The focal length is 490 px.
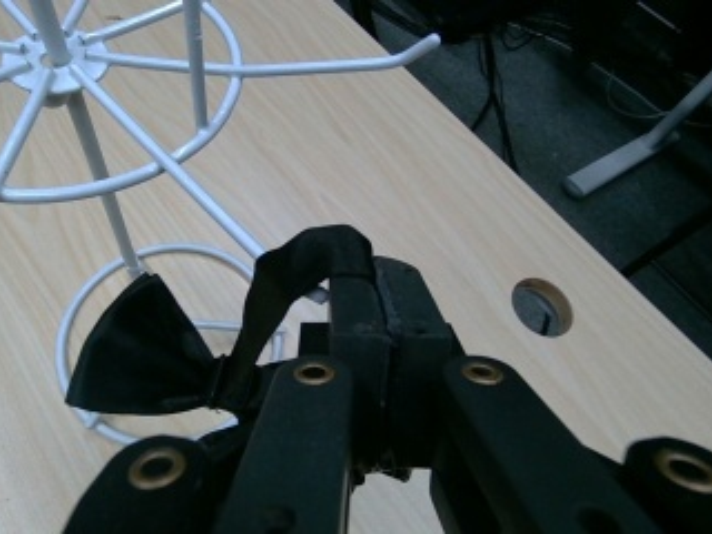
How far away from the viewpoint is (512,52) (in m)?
1.62

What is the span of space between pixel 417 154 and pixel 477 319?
15.7 cm

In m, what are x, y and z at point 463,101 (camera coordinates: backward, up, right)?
(-1.465, 0.496, 0.320)

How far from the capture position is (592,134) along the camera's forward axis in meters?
1.49

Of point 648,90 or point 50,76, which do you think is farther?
point 648,90

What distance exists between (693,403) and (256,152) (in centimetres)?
37.7

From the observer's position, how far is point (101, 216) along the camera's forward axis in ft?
1.09

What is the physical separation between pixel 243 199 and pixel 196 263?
66 mm

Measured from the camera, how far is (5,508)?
239 millimetres

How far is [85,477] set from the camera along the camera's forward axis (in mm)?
254

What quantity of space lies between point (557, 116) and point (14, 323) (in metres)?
1.54

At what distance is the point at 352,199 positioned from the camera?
0.39m

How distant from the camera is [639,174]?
142.7cm

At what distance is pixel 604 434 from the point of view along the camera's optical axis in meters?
0.33

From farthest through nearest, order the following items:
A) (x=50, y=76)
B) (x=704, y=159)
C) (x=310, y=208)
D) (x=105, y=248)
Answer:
(x=704, y=159) > (x=310, y=208) > (x=105, y=248) > (x=50, y=76)

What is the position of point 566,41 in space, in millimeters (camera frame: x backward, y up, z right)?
(-1664, 761, 705)

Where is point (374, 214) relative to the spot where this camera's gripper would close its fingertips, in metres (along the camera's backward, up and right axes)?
(-0.272, 0.048, 0.013)

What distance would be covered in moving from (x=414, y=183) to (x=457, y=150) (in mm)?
62

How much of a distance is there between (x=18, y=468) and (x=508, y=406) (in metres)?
0.29

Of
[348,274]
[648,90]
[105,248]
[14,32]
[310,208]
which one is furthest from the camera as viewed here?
[648,90]

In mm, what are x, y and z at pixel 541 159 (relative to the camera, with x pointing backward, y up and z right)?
(-1394, 305, 521)

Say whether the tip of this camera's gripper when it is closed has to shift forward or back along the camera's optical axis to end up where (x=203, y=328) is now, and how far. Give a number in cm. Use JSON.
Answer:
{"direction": "forward", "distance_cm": 19.7}

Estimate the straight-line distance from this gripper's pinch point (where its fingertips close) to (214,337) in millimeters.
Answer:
220

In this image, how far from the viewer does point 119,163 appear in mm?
358

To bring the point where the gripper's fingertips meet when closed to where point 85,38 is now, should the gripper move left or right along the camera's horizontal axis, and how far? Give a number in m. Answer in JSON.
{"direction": "left", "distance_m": 0.078}

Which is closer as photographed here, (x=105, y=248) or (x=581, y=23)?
(x=105, y=248)

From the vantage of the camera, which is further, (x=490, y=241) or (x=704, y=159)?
(x=704, y=159)
